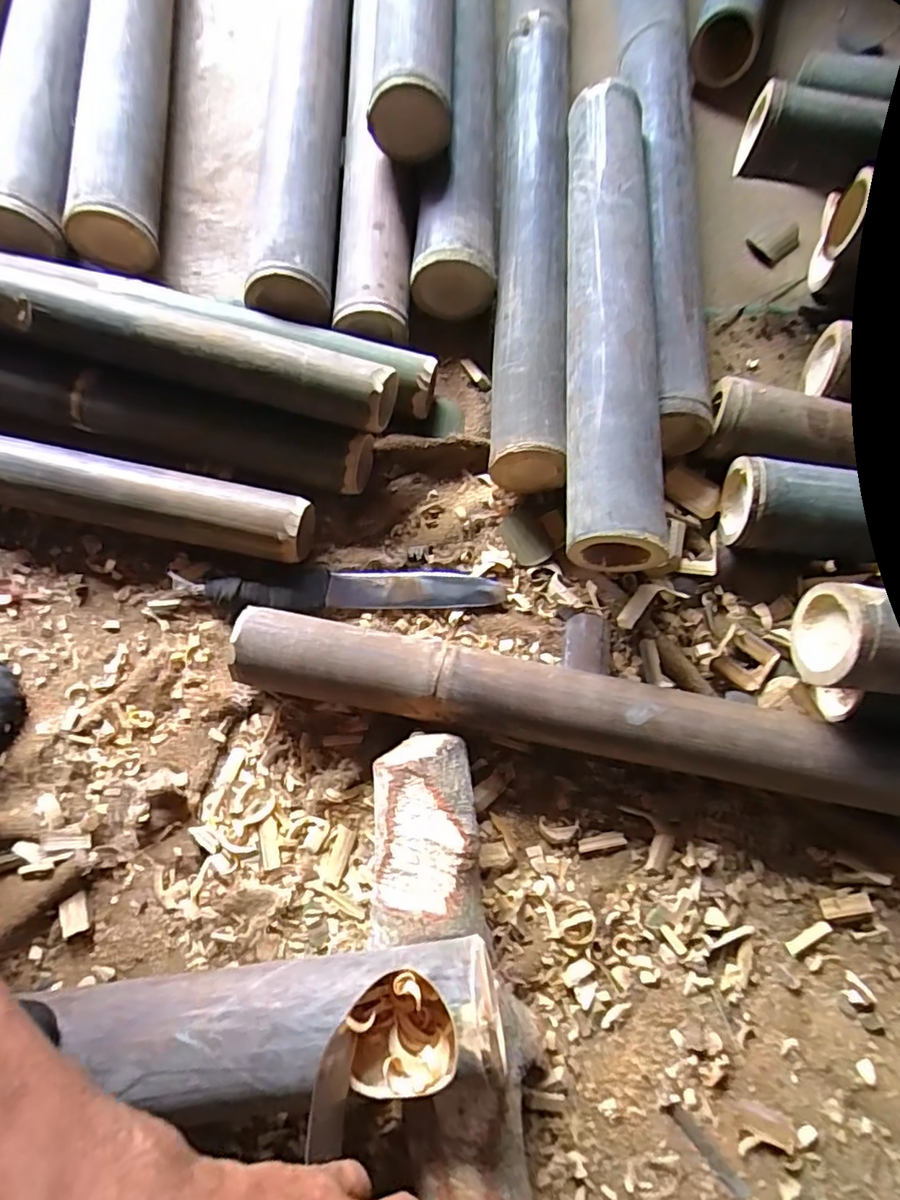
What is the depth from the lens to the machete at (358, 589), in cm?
50.8
